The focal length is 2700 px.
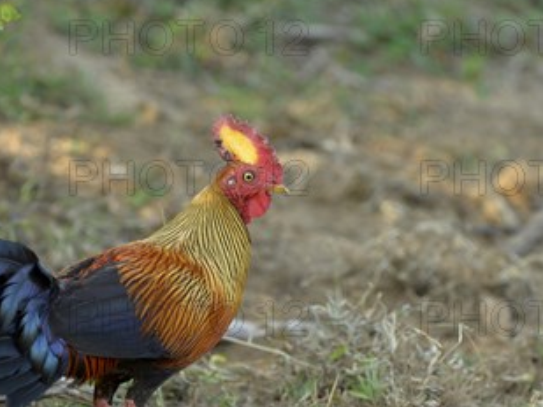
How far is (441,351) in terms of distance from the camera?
1247 cm

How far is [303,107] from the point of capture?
19.3 metres

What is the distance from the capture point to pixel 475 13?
2297 cm

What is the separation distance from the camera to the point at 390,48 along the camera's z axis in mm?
21805

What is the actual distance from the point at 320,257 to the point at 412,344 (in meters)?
3.03

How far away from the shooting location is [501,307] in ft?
47.0

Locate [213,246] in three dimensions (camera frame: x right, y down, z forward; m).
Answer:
(-0.21, 0.16, 9.86)

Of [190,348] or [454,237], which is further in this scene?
[454,237]

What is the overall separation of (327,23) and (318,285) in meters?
7.89

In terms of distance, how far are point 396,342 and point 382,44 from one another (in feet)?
33.6

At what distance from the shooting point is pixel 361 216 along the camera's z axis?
16.7 m

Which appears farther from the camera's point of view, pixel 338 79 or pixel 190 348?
pixel 338 79

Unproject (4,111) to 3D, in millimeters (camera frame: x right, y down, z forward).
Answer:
(-1717, -593, 17346)

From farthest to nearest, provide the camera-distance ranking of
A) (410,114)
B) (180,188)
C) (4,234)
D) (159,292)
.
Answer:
(410,114), (180,188), (4,234), (159,292)

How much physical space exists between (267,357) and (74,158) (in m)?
4.27

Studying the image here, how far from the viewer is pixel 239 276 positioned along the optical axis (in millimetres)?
9896

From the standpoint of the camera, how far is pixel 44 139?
17004mm

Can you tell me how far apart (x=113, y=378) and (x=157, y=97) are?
9.66m

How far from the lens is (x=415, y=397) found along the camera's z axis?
37.5 ft

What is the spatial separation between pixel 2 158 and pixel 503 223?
3184 millimetres

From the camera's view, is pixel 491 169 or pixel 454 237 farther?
pixel 491 169

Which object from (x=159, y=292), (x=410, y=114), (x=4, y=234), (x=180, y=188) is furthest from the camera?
(x=410, y=114)

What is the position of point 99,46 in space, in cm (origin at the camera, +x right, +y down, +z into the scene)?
(-129, -118, 2026)
